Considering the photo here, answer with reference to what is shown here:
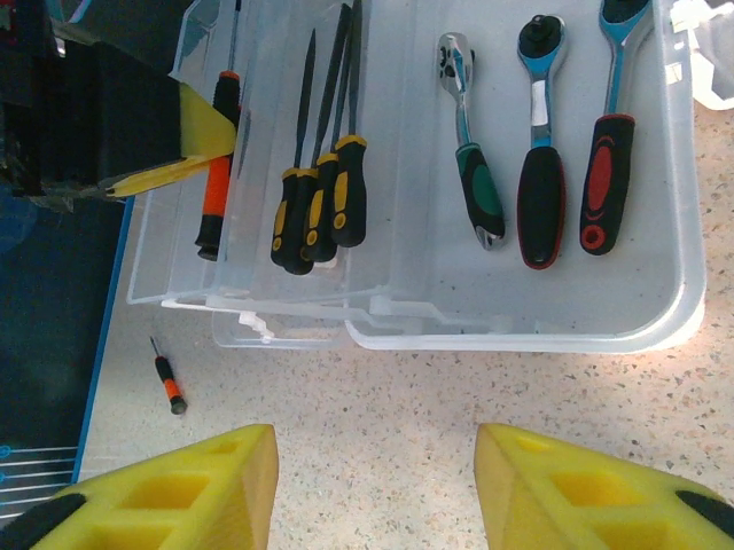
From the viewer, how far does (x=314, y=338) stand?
35.6 centimetres

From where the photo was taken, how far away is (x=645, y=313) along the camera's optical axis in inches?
7.91

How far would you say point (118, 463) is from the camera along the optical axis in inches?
22.63

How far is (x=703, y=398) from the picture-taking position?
18.1cm

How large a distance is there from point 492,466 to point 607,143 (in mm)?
187

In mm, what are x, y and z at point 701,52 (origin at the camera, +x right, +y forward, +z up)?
(155, 207, 106)

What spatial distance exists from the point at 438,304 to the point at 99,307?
2.338ft

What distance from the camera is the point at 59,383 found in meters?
0.722

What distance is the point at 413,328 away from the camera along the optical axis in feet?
0.678

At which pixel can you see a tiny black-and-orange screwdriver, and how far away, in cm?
(168,378), 50.5 cm

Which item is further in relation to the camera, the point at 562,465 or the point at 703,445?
the point at 703,445

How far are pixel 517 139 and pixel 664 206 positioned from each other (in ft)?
0.299

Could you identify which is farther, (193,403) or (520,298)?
(193,403)

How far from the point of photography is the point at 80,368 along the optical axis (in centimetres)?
74.7

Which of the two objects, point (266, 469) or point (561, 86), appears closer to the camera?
point (266, 469)

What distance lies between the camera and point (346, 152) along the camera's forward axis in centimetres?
23.9

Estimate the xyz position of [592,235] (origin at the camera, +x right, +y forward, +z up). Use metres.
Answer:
(0.105, 0.210, 0.021)
